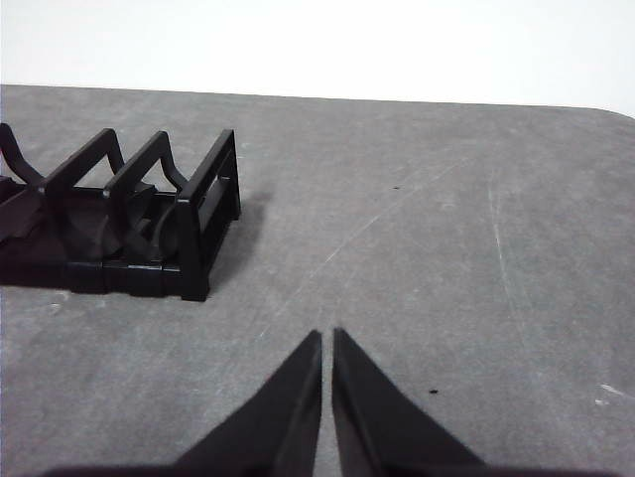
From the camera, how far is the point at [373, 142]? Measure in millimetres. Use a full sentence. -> The camera sees the point at [373, 142] at a depth of 552 millimetres.
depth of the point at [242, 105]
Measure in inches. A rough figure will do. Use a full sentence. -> The point at [242, 105] has a depth from the camera of 26 inches.
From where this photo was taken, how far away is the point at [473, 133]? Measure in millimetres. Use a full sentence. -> The point at [473, 133] lies at roughly 592 millimetres from the camera.
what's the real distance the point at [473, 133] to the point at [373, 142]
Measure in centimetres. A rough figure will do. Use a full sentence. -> As the crow flies, the point at [473, 133] to the point at [373, 142] is 14 centimetres.
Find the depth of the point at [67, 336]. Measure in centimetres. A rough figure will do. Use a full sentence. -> The distance between the lens and the point at [67, 336] is 27 centimetres.
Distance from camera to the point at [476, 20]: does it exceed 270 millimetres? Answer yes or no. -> yes
